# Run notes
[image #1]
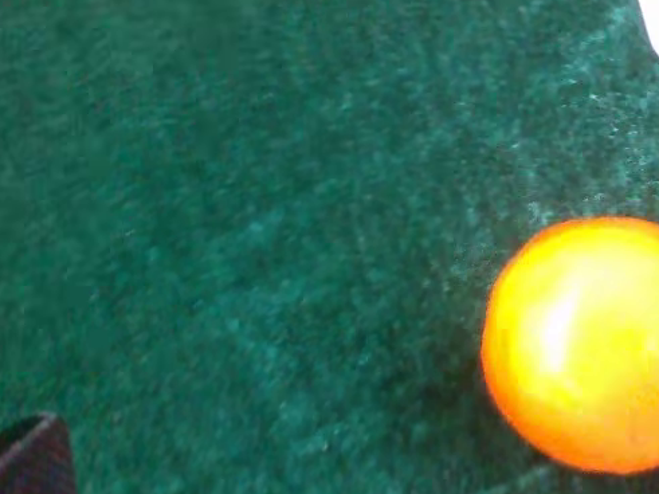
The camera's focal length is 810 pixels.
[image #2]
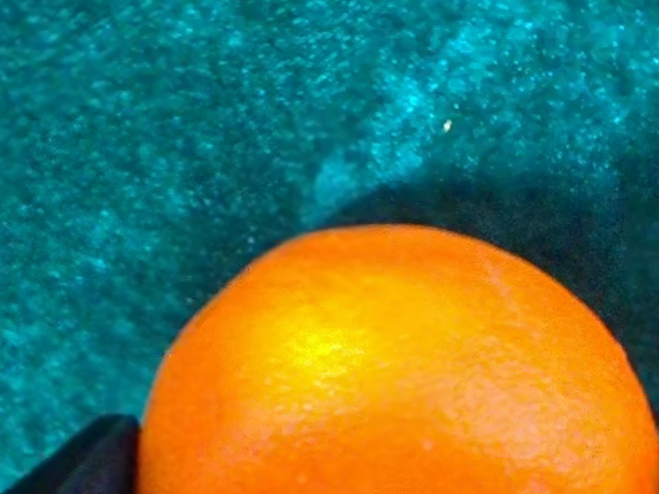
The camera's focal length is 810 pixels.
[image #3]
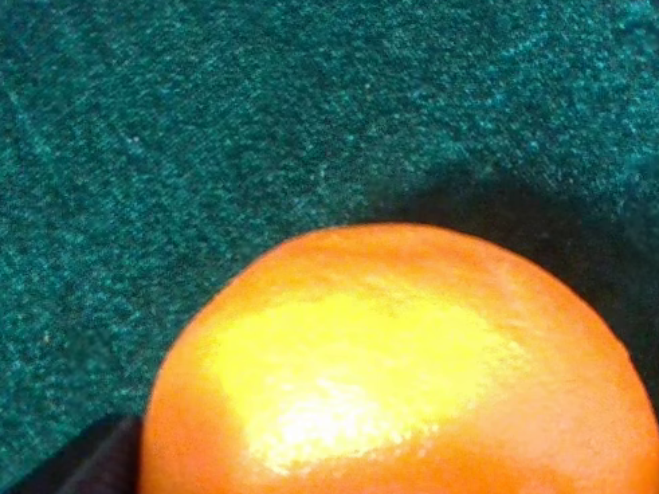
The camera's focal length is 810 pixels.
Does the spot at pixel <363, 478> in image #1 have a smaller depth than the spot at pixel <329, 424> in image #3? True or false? False
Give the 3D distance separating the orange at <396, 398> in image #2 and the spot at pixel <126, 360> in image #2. 7.1 cm
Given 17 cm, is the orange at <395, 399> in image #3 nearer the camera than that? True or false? True
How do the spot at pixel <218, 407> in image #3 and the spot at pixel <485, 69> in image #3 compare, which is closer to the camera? The spot at pixel <218, 407> in image #3
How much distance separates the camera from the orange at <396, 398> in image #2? 9.1 cm
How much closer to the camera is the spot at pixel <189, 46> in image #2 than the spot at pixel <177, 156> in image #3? 2.6 cm
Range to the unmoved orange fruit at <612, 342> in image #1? 21.8 cm
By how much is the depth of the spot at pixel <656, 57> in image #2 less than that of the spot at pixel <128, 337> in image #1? 14.9 cm
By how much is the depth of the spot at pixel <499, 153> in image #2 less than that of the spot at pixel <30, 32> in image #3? 2.3 cm
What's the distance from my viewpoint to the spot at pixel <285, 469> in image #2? 9.0 cm
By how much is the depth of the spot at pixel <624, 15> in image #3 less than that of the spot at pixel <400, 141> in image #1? 13.0 cm
